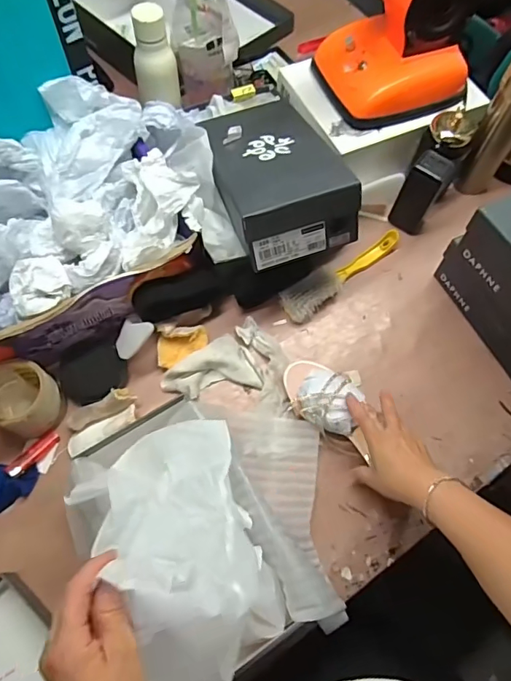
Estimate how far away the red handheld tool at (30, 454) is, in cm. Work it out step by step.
Opposite edges: (10, 476), (58, 433)
Physical size across the view ≈ 8.7 cm
Size in pixels = √((58 − 10)² + (476 − 433)²) = 64 px
Focal length ≈ 480 px
Distance from the camera = focal length × physical size ÷ size in pixels = 480 × 8.7 ÷ 64 = 65.2 cm
